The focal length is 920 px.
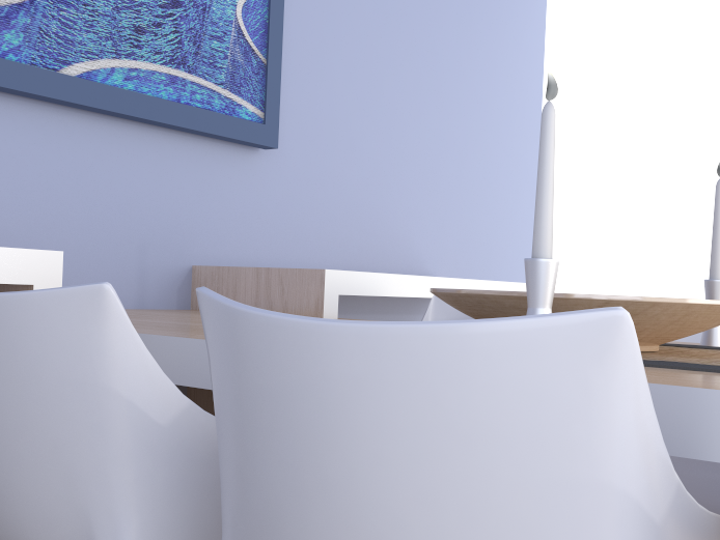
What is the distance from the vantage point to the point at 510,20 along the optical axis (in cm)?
402

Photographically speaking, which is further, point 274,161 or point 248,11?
point 274,161

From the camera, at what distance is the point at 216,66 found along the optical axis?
2.47 meters

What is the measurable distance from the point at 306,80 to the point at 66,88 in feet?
3.19

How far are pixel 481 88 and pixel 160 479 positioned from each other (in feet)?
9.94

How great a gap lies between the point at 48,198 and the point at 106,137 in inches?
9.2

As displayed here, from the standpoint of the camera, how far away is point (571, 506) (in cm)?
69

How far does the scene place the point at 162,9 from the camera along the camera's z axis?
2.31m

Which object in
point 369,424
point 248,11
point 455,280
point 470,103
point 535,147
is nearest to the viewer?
point 369,424

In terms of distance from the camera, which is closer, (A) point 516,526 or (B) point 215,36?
(A) point 516,526

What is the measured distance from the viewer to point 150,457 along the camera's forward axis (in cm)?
105

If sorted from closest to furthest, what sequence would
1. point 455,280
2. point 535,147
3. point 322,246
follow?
point 455,280
point 322,246
point 535,147

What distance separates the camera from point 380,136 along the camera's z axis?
10.6ft

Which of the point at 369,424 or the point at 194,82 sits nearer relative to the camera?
the point at 369,424

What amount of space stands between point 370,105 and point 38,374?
230cm

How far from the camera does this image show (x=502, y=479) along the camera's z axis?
0.70m

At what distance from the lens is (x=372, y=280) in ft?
7.91

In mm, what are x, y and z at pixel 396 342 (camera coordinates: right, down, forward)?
(28, 56, 712)

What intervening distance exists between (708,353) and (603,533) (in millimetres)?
815

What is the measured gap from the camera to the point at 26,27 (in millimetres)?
1995

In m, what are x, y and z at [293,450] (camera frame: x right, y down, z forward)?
(-0.06, 0.16, 0.79)

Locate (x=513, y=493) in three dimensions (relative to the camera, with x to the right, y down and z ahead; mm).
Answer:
(116, 170, 698)

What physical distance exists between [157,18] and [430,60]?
1.43 m
